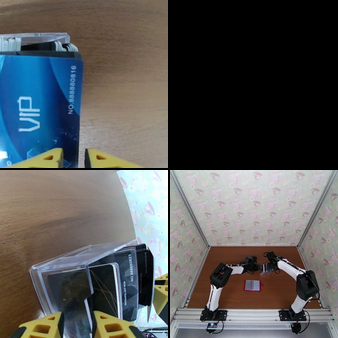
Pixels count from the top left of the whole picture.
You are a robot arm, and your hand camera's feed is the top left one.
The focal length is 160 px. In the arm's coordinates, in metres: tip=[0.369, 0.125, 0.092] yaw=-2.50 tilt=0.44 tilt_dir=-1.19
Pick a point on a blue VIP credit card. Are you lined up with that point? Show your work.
Blue VIP credit card: at (32, 107)
Spot straight below the gripper: (73, 109)
Error right in the image ≈ -0.028 m
Error up in the image ≈ 0.030 m
Image right, in the arm's axes = (cos(yaw), sin(yaw)) = (cos(-2.50), sin(-2.50)) = (-0.801, -0.598)
Image up, in the arm's axes = (-sin(yaw), cos(yaw)) = (0.598, -0.801)
Move = error right × image right + error up × image up = -0.028 × (-0.801, -0.598) + 0.030 × (0.598, -0.801) = (0.040, -0.007) m
Goal = tip + move = (0.369, 0.125) + (0.040, -0.007) = (0.409, 0.118) m
Distance to move = √(0.040² + (-0.007)²) = 0.041 m
Lined up (within 0.02 m)? 0.041 ≥ 0.02, so no
